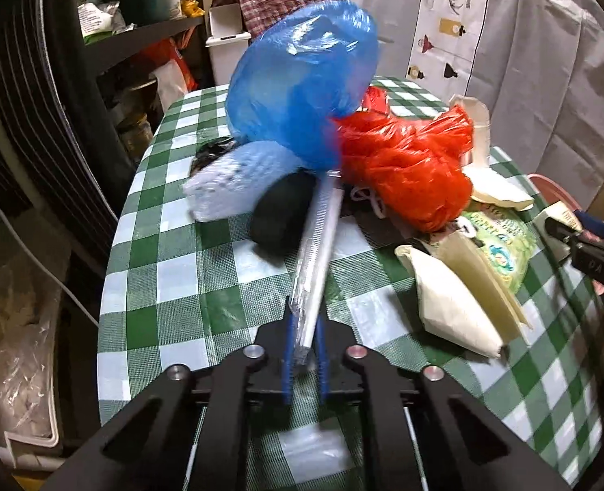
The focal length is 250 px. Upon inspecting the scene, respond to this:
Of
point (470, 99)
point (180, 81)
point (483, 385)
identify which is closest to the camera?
point (483, 385)

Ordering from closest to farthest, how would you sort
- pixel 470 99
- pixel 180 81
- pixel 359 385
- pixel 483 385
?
pixel 359 385 → pixel 483 385 → pixel 470 99 → pixel 180 81

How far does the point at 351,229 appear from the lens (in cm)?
16.5

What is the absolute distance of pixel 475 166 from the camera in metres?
0.21

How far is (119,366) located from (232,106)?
0.586 feet

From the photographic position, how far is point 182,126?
260mm

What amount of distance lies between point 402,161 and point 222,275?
123 mm

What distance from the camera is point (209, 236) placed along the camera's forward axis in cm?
16.2

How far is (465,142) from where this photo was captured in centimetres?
12.9

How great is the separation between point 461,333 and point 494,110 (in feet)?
2.23

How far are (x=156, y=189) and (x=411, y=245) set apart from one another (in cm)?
21.2

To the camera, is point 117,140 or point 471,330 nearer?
point 471,330

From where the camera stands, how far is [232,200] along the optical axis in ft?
0.45

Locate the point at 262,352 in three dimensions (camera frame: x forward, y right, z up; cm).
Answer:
(7.7, -1.3, -3.6)

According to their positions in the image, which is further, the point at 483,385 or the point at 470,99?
the point at 470,99

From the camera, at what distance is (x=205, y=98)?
1.035 feet

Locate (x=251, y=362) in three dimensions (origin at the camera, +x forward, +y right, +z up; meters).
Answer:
(0.073, -0.016, -0.038)

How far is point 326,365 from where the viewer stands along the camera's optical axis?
0.07 m

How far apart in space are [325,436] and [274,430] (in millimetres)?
24

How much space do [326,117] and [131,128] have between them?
18.01 inches

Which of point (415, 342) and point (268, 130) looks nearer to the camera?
point (415, 342)

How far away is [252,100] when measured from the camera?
0.424 feet

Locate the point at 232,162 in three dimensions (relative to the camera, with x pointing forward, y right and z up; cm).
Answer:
(13.4, -4.0, 4.7)
